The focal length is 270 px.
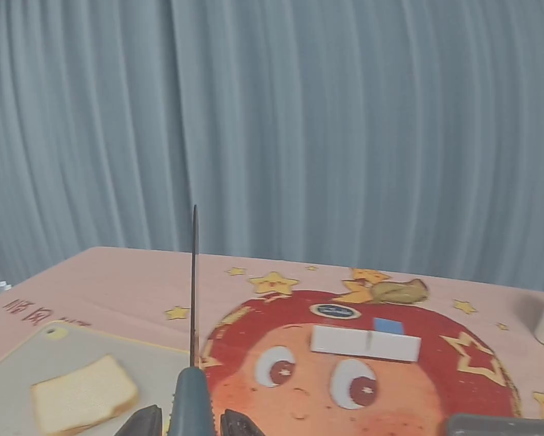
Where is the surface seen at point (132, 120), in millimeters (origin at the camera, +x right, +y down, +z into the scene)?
(-561, -440, 1016)

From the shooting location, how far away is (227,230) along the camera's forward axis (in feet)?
3.53

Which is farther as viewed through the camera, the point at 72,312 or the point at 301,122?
the point at 301,122

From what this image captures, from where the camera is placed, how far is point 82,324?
283mm

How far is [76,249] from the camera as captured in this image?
1312mm

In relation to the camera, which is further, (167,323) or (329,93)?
(329,93)

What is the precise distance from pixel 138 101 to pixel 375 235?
1049mm

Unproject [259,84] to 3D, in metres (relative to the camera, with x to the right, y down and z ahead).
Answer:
(-0.024, -0.483, 0.950)

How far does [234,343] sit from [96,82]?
130.5 cm

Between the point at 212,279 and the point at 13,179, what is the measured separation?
6.254 ft

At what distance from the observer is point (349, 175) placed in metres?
0.93

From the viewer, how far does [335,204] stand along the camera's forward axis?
97.1cm

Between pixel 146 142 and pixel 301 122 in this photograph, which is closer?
pixel 301 122

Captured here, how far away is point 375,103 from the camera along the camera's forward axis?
861 mm

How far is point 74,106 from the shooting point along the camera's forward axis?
1.07 m

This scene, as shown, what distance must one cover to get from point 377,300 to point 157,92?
102.6cm

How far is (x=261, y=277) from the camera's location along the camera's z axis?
1.480 feet

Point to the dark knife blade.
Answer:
(193, 299)
